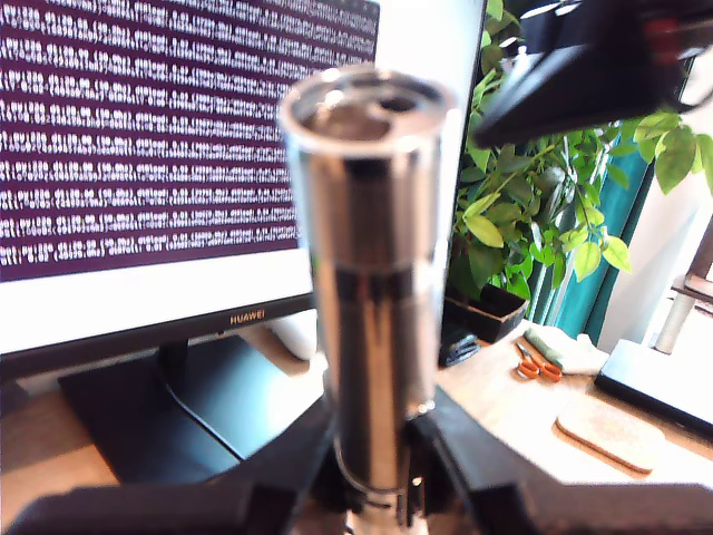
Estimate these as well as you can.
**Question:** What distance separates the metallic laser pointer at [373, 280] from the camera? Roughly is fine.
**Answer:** 7 cm

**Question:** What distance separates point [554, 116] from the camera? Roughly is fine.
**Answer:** 25 cm

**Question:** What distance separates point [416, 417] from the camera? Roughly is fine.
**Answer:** 9 cm

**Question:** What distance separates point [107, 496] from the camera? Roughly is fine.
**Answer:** 6 cm

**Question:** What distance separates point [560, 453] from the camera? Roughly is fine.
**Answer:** 50 cm

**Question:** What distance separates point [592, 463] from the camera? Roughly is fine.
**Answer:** 50 cm

